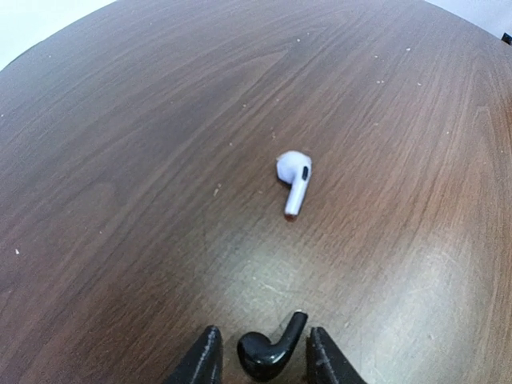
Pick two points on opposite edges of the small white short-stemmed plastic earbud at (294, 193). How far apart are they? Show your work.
True span: about 3.4 cm
Opposite edges: (294, 150), (294, 218)
Span in pixels = 218 - 150 = 68 px
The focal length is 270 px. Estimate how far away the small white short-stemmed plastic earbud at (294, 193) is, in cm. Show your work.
Depth = focal length * true span / span in pixels = 270 * 3.4 / 68 = 13.5 cm
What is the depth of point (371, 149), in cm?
15.0
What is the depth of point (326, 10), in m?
0.284
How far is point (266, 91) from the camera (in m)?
0.179
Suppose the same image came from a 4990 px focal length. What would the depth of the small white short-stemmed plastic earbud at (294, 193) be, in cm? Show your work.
Depth = focal length * true span / span in pixels = 4990 * 3.4 / 68 = 249.5 cm
